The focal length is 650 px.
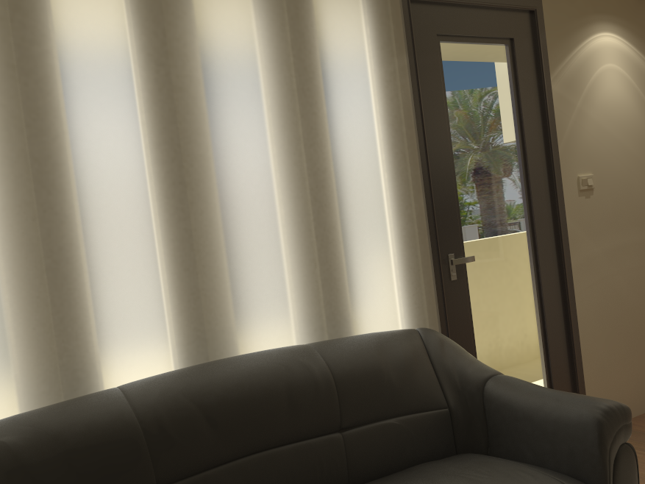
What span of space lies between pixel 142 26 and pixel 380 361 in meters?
1.56

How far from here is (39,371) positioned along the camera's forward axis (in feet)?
7.24

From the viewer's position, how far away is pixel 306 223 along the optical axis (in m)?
2.78

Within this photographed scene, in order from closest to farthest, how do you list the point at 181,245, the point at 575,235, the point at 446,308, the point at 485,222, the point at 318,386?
the point at 318,386
the point at 181,245
the point at 446,308
the point at 485,222
the point at 575,235

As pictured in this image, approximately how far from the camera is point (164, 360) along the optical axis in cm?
243

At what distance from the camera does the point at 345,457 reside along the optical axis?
2297mm

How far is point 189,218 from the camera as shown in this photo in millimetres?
2514

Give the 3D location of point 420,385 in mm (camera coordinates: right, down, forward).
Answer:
(381, 558, 2543)

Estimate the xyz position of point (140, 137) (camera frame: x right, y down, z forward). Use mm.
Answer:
(-679, -389, 2432)

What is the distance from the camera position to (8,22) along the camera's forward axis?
7.26 ft

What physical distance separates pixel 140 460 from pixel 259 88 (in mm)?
1524

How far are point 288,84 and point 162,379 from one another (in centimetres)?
134

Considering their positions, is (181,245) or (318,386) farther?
(181,245)

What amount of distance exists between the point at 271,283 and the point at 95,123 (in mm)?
916

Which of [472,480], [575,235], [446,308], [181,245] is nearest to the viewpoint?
[472,480]

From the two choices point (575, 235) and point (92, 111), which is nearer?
point (92, 111)

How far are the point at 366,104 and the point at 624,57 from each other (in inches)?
78.5

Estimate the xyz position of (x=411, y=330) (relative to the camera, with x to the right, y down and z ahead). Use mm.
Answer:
(379, 378, 2781)

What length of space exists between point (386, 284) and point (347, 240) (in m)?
0.29

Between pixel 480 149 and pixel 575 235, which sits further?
pixel 575 235

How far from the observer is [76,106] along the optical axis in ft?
7.60

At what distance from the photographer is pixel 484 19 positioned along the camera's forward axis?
11.3ft

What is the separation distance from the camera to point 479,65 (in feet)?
11.4
